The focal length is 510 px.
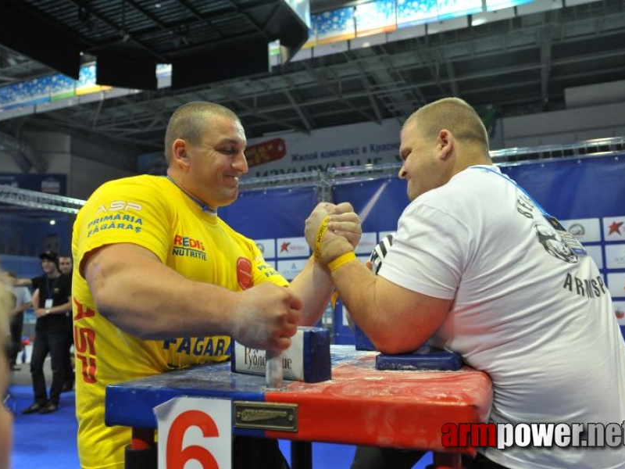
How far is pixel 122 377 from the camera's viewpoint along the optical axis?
50.2 inches

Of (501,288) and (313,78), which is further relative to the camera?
(313,78)

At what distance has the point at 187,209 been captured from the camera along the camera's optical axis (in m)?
1.50

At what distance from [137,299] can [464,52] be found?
9661 millimetres

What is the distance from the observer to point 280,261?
514cm

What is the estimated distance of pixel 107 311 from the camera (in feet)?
3.35

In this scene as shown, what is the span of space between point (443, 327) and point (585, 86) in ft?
37.3

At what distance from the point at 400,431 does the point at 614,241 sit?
13.4ft

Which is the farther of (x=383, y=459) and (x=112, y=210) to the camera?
(x=383, y=459)

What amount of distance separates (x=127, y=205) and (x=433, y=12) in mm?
6210

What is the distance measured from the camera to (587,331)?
1.14m

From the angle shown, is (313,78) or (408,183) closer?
(408,183)

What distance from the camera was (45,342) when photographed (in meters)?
5.53

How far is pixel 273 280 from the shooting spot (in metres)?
1.80

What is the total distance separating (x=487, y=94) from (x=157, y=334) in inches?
480

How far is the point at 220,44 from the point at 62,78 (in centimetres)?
650

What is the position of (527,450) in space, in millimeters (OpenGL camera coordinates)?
(444, -445, -1058)

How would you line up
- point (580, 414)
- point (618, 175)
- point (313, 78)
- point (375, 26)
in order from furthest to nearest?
point (313, 78) → point (375, 26) → point (618, 175) → point (580, 414)

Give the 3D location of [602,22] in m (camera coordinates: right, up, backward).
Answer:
(4.68, 3.42, -8.29)

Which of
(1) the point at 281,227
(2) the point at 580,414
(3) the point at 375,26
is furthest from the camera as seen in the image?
(3) the point at 375,26

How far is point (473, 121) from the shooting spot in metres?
1.46

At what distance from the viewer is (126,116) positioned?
43.3ft

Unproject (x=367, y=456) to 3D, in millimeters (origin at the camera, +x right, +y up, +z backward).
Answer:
(180, -729, -1676)
